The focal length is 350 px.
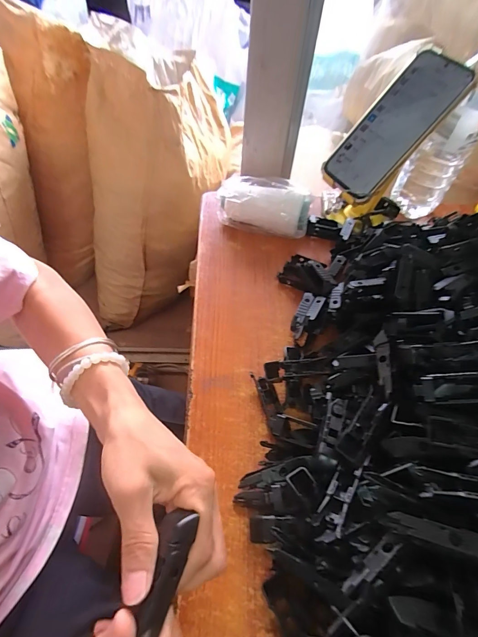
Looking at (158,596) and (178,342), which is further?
(178,342)

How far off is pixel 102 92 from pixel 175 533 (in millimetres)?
811

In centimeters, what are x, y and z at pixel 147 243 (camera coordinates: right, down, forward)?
(-21.6, -17.4, 84.7)

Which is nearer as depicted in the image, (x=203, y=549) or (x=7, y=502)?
(x=203, y=549)

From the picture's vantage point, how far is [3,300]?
28.6 cm

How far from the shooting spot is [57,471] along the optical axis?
0.377 metres

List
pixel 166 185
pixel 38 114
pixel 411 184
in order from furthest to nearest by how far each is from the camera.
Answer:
1. pixel 38 114
2. pixel 166 185
3. pixel 411 184

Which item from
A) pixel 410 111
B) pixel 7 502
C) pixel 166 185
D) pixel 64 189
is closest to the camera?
pixel 7 502

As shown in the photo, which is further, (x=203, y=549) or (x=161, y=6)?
(x=161, y=6)

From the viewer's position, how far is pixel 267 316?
1.302 feet

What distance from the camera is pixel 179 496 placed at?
8.06 inches

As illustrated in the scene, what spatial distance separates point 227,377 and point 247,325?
0.067 metres

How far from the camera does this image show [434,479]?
216mm

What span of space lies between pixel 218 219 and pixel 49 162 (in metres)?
0.695

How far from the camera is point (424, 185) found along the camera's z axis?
47.8cm

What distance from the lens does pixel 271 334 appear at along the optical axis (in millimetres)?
385

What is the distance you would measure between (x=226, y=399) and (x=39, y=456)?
19.7cm

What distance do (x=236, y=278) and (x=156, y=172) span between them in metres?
0.403

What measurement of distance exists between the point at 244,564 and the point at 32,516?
217 millimetres

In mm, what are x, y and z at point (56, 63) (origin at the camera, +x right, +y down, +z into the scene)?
(-382, -533, 773)

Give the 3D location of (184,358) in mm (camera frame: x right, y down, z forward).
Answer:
(-156, 118, 1009)

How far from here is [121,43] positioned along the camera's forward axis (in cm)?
82.7

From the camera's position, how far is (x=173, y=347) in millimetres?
1022
